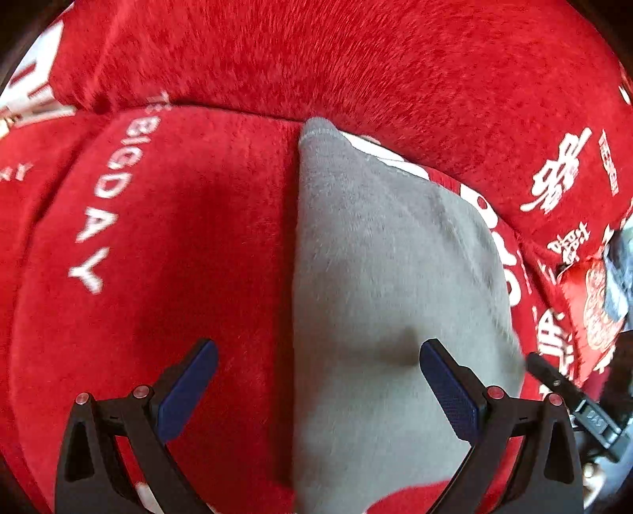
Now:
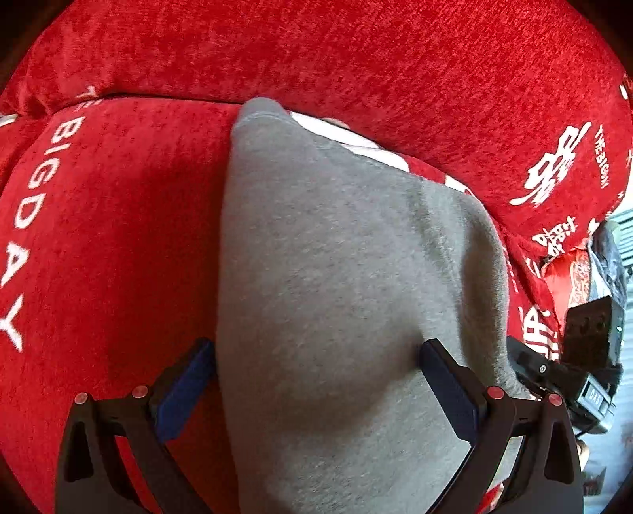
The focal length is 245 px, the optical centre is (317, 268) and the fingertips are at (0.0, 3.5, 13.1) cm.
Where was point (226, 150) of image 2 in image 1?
[292, 157]
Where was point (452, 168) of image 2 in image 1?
[466, 177]
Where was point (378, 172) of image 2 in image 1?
[406, 180]
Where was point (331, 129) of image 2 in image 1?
[367, 145]
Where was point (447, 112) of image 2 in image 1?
[457, 130]
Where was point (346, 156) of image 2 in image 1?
[381, 167]
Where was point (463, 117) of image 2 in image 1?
[471, 133]
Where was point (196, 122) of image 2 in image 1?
[262, 133]
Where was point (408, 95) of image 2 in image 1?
[426, 117]
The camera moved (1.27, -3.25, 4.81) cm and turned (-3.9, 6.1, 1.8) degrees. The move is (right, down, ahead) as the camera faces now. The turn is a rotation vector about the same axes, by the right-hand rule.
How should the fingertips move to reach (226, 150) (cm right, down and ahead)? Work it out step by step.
In image 1: (292, 157)
Lens distortion: too large to triangulate
Depth by eye ≈ 15.2 cm
Right of the camera ≈ -6.5 cm
Down from the camera ≈ -8.5 cm
Offset = (right, down, depth) - fingertips = (-6.5, -8.5, 15.2) - (0.0, 3.5, 13.1) = (-6.5, -12.0, 2.1) cm
If I closed now, would that point be between the fingertips? no
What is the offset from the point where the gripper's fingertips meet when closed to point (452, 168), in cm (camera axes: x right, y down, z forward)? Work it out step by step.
In image 1: (466, 177)
Lens distortion: too large to triangulate
Depth by eye ≈ 23.6 cm
Right of the camera ≈ 15.6 cm
Down from the camera ≈ -11.7 cm
Offset = (right, down, depth) - fingertips = (15.6, -11.7, 23.6) - (0.0, 3.5, 13.1) = (15.6, -15.2, 10.5) cm
If I closed now, would that point be between the fingertips? no
